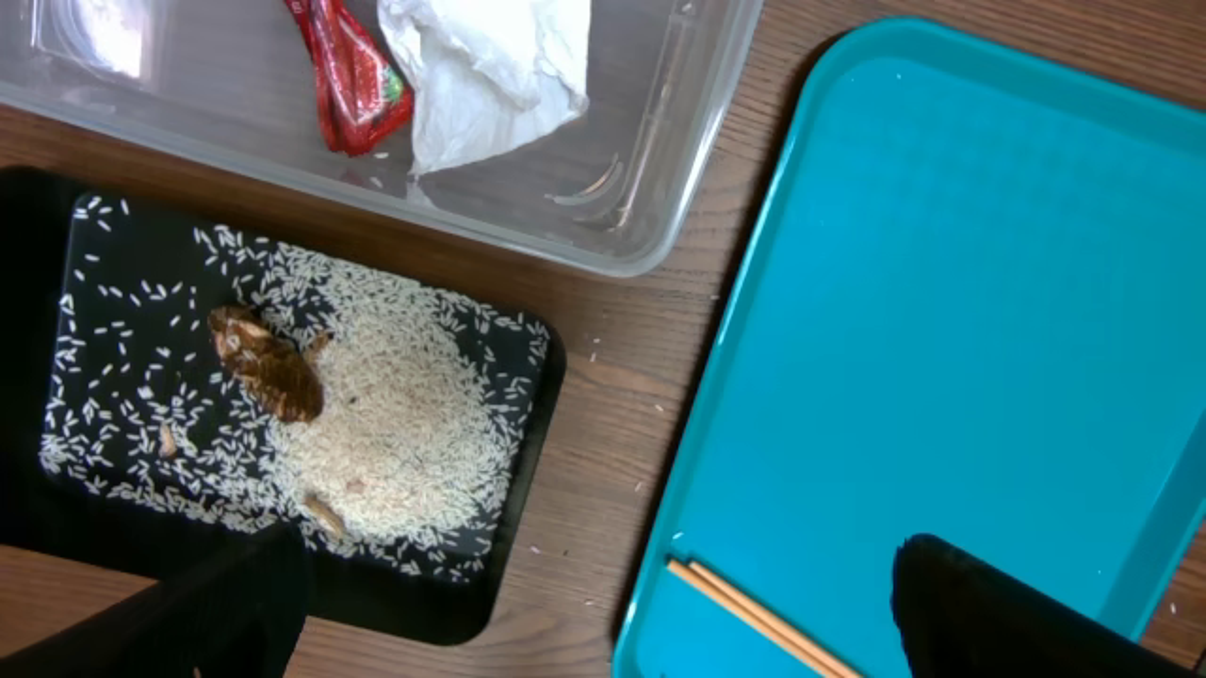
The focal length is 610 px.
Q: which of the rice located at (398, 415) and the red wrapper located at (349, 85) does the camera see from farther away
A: rice
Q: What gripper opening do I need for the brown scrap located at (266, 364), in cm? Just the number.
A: 3.2
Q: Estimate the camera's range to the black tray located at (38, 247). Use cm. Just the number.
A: 30.4
